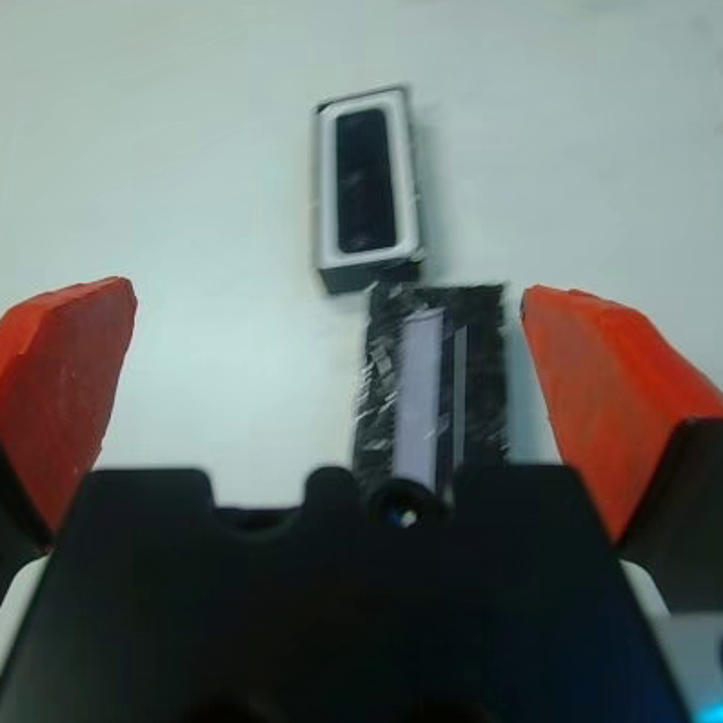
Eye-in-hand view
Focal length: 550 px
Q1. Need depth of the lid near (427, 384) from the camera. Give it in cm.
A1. Looks like 20.3 centimeters.

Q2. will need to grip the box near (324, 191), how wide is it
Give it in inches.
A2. Around 1.8 inches across.

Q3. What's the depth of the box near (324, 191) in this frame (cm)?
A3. Its depth is about 24.9 centimeters.

